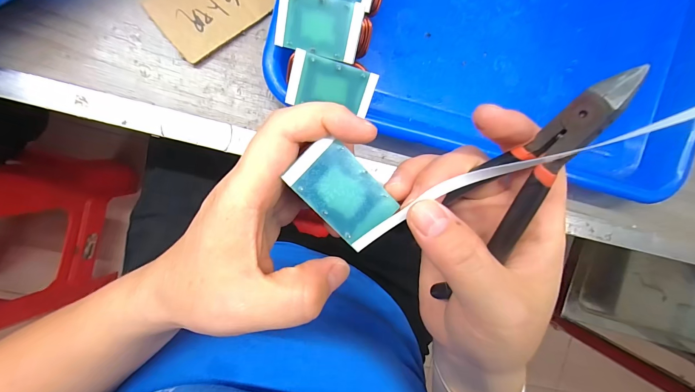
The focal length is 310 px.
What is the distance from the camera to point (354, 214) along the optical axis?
0.461 ft

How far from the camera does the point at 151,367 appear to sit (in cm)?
21.7

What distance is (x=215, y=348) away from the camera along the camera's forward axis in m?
0.222

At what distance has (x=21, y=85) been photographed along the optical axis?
0.673ft

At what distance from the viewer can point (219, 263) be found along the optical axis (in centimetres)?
12.4

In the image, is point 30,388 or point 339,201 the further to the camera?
point 30,388

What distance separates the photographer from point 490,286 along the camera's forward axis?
11.7 cm

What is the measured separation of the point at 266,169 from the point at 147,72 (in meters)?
0.161

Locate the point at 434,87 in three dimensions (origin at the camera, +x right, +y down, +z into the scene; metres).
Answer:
(0.068, -0.084, 0.238)

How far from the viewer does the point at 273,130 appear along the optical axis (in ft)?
0.402

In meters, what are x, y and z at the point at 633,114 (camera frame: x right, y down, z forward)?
(0.247, -0.070, 0.264)

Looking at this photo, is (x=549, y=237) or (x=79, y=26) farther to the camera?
(x=79, y=26)

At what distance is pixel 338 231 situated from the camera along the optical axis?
0.140 metres

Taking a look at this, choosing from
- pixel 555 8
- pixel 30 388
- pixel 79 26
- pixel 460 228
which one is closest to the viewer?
pixel 460 228

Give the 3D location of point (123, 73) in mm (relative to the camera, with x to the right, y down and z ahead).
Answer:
(-157, -86, 215)

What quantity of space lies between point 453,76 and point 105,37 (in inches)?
9.93

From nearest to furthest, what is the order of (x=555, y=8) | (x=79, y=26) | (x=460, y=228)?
1. (x=460, y=228)
2. (x=79, y=26)
3. (x=555, y=8)

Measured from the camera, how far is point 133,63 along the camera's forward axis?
8.46 inches

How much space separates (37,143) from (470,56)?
932mm

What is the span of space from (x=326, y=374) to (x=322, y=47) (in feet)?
0.743

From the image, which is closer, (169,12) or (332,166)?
(332,166)

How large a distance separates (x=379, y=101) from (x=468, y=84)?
0.072 meters

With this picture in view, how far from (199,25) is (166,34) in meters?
0.023
